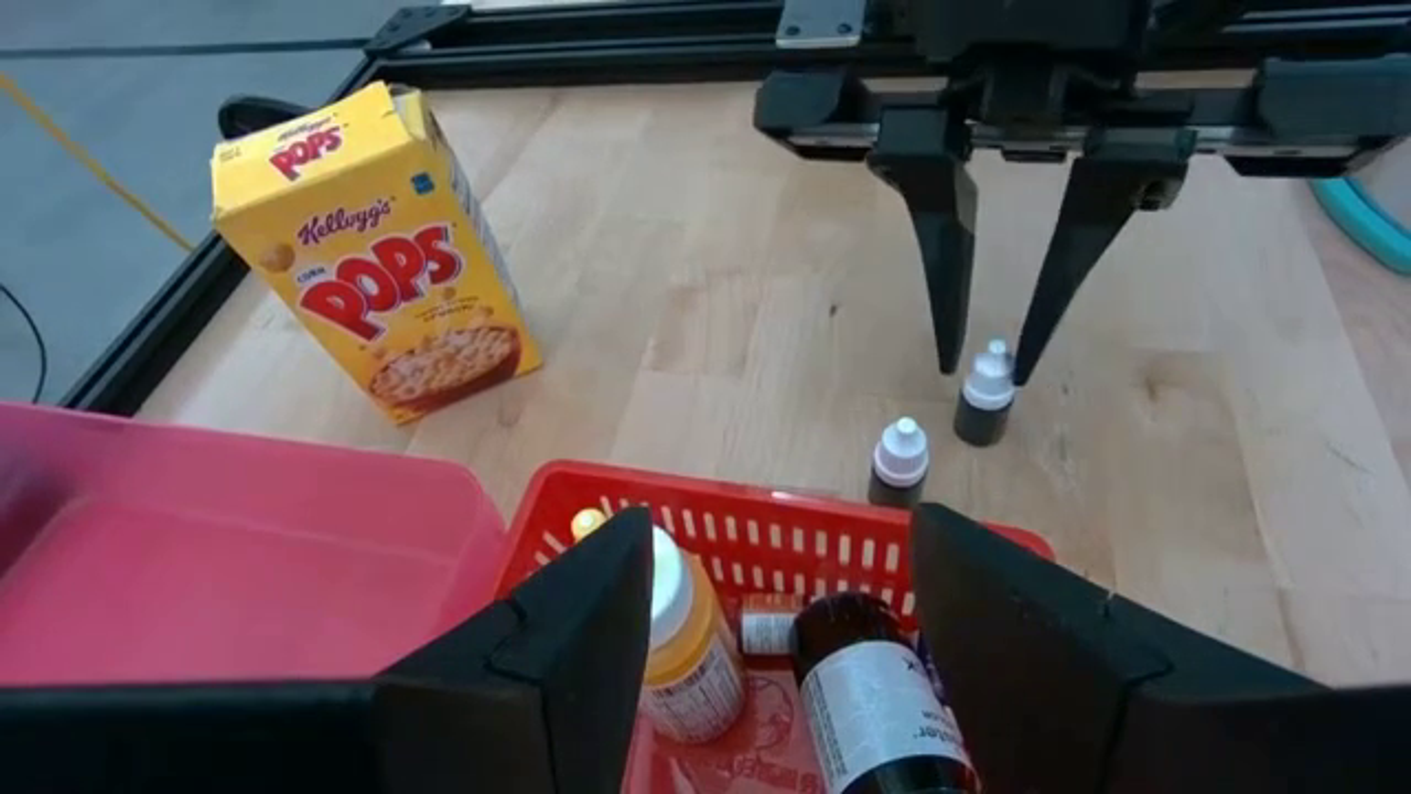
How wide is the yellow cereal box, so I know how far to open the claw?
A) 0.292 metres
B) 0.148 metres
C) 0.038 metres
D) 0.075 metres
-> D)
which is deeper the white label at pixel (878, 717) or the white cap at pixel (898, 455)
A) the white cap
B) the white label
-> A)
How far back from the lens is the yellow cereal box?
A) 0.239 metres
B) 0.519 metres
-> A)
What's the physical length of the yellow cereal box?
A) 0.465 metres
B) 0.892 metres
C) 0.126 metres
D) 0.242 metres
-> C)
